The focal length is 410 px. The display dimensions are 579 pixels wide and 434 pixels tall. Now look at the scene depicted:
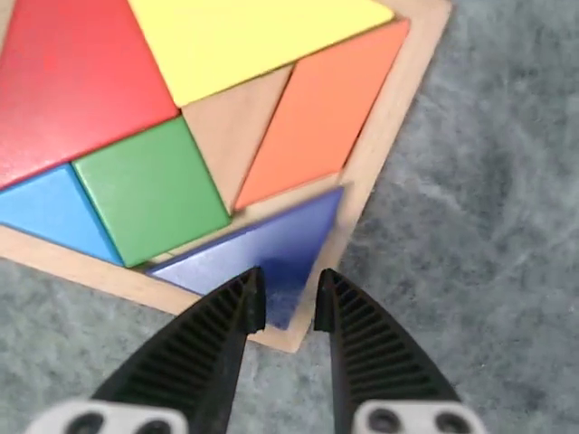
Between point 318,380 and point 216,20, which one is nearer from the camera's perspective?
point 216,20

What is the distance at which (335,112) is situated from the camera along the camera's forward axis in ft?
0.405

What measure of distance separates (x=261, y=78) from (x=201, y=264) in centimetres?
6.0

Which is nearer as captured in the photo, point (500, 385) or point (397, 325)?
point (397, 325)

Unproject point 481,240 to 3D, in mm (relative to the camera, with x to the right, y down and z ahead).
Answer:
(65, 8, 145)

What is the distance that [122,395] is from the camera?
0.078 m

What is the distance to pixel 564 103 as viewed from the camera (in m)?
0.138

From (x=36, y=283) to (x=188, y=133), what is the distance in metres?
0.073

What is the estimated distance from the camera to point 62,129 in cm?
11.8

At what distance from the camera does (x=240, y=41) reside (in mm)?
117

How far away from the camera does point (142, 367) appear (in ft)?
0.281

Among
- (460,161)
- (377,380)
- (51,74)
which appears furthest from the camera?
(460,161)

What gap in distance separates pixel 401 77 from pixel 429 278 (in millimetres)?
70

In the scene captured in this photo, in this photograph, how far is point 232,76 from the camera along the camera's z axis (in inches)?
4.67

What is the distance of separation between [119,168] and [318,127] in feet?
0.199

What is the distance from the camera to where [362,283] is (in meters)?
0.145

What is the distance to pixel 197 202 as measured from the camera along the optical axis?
0.125 m

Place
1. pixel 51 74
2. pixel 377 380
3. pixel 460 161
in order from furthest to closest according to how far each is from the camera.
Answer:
pixel 460 161
pixel 51 74
pixel 377 380

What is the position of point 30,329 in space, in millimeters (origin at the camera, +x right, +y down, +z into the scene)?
(-90, 38, 138)

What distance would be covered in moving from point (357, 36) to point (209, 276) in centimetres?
8.6

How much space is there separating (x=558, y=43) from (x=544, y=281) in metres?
0.082

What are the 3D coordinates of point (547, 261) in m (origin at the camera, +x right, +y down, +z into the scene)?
(0.091, 0.016, 0.149)
